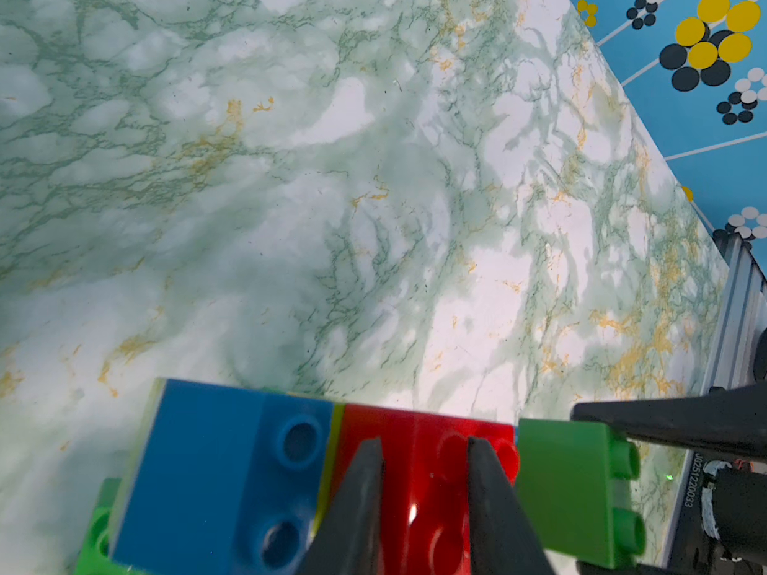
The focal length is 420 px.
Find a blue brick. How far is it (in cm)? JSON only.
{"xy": [216, 507], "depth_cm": 8.0}
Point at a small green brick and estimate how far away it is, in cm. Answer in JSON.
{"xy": [579, 463], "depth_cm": 11.7}
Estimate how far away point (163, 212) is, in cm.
19.1
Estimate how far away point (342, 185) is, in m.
0.24
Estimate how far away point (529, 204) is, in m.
0.33
